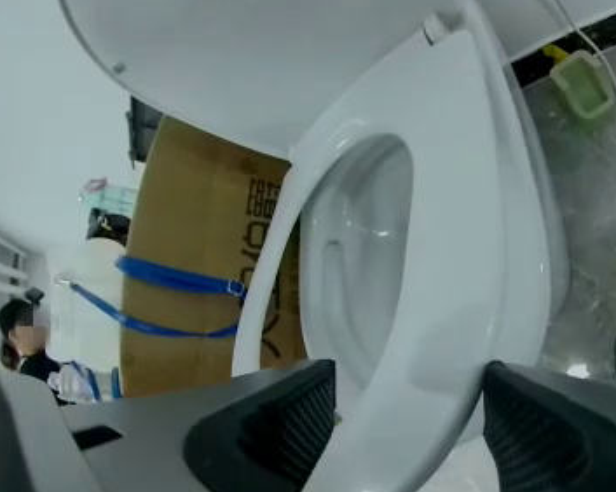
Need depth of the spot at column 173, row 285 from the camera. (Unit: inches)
16.7 inches.

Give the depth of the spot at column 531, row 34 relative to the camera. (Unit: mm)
Approximately 318 millimetres.

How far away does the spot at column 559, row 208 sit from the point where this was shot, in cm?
It's roughly 36.4 centimetres from the lens.

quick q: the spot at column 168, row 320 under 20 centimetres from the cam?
No

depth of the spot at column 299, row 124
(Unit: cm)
Estimated at 38.3 centimetres.

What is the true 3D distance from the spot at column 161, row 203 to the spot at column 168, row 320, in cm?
Approximately 19.1 centimetres.

